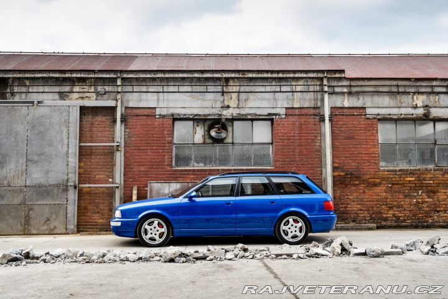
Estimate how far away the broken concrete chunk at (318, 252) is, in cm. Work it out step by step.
Edges: (308, 251), (332, 255)
True span ~ 38.0 cm
Span in the image = sqrt((332 - 308)**2 + (255 - 251)**2) = 24 px
Focal length ~ 420 px
Depth = focal length * true span / span in the image = 420 * 38.0 / 24 = 665.0 cm
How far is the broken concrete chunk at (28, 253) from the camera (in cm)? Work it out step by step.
Edges: (22, 256), (33, 250)
True span ~ 19.2 cm
Span in the image = sqrt((33 - 22)**2 + (256 - 250)**2) = 13 px
Depth = focal length * true span / span in the image = 420 * 19.2 / 13 = 620.3 cm
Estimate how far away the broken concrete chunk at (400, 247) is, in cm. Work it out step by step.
Edges: (390, 244), (407, 251)
True span ~ 30.8 cm
Span in the image = sqrt((407 - 390)**2 + (251 - 244)**2) = 18 px
Depth = focal length * true span / span in the image = 420 * 30.8 / 18 = 718.7 cm
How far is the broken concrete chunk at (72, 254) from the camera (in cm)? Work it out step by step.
Edges: (64, 253), (78, 253)
True span ~ 22.0 cm
Span in the image = 78 - 64 = 14 px
Depth = focal length * true span / span in the image = 420 * 22.0 / 14 = 660.0 cm
